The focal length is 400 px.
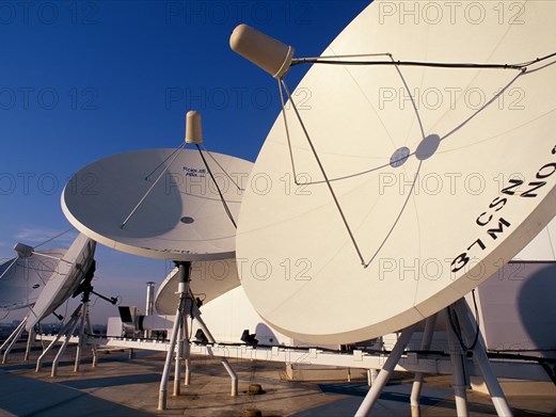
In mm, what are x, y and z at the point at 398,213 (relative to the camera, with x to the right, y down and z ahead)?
(2442, 108, 8177)

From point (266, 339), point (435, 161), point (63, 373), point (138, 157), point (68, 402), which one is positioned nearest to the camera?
point (435, 161)

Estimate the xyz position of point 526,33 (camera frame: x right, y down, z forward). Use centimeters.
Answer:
(466, -328, 761)

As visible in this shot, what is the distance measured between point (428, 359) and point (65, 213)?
14.3 metres

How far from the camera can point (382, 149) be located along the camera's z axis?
1018 cm

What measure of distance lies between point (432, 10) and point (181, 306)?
49.2 ft

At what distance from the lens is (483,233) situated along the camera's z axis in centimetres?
564

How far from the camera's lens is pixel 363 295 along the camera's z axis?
23.3 feet

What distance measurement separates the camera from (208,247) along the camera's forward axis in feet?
56.2

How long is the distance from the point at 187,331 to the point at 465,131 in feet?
48.7

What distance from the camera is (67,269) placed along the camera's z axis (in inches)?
985

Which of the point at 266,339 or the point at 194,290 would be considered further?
the point at 266,339

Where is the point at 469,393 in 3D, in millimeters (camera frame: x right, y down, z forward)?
(8039, 7779, 17043)

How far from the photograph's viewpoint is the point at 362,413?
8.29 m

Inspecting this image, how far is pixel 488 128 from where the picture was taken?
7412 mm

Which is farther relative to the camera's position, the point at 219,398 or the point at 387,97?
the point at 219,398

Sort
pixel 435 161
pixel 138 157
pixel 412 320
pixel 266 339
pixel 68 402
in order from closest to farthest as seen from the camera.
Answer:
pixel 412 320 → pixel 435 161 → pixel 68 402 → pixel 138 157 → pixel 266 339

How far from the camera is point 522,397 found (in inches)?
635

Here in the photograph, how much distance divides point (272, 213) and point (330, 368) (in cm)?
1465

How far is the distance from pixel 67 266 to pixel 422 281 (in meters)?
24.6

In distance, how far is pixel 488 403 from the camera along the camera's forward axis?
574 inches

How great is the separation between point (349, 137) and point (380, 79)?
173 cm

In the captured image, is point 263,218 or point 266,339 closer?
point 263,218
